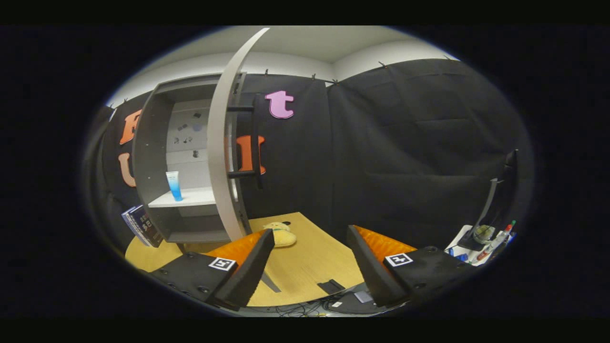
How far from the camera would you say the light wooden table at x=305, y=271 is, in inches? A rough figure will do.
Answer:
The light wooden table at x=305, y=271 sits about 19 in away.
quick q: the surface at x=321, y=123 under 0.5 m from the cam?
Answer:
No
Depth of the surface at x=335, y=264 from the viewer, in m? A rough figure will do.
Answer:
Depth: 0.52 m.
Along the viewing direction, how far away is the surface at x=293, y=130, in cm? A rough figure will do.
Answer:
About 101 cm.
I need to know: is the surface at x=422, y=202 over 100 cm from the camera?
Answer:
No
